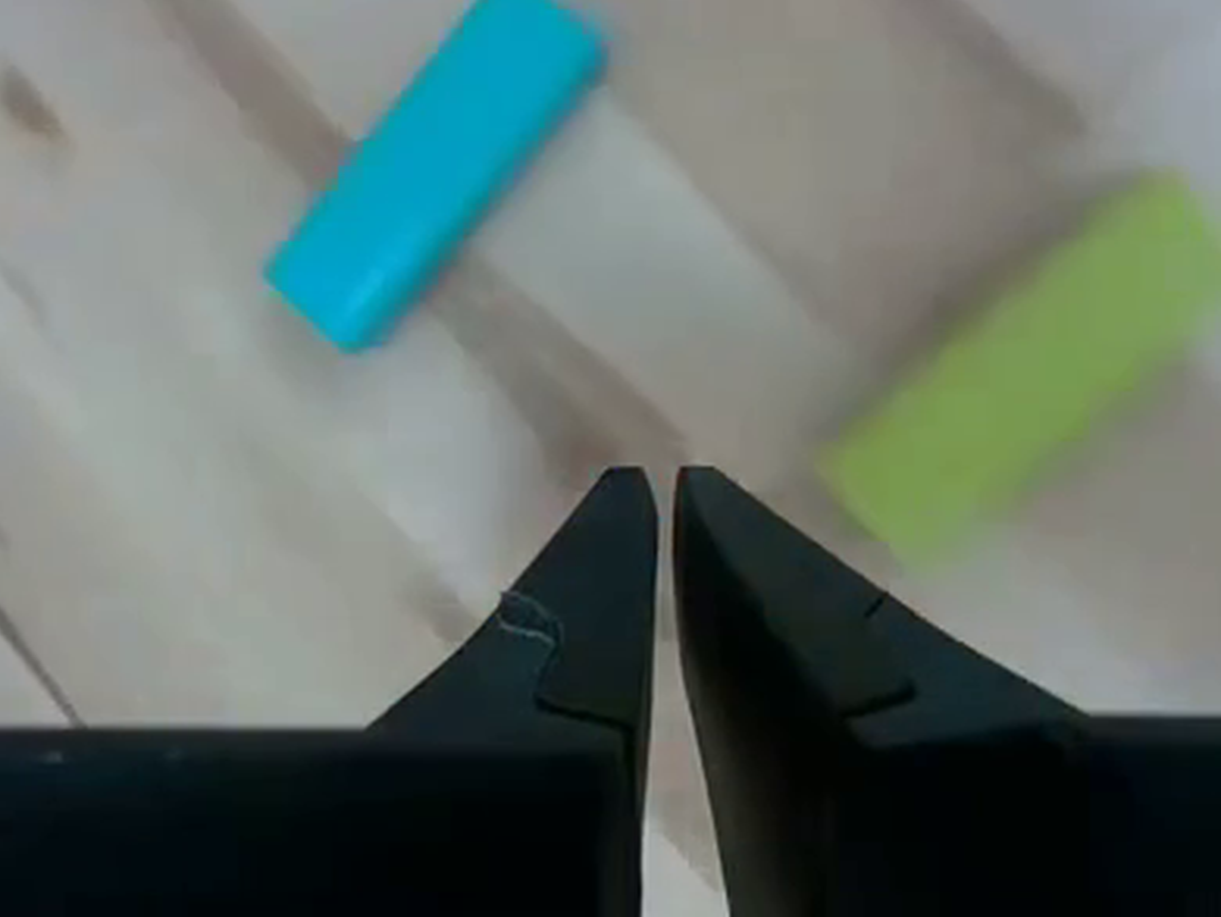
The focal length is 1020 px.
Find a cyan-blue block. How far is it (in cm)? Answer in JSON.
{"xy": [515, 67], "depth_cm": 17.9}
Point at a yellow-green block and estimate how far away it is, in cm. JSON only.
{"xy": [1106, 311], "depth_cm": 16.1}
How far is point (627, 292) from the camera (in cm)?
19.0
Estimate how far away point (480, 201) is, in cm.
18.4
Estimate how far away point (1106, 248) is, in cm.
16.4
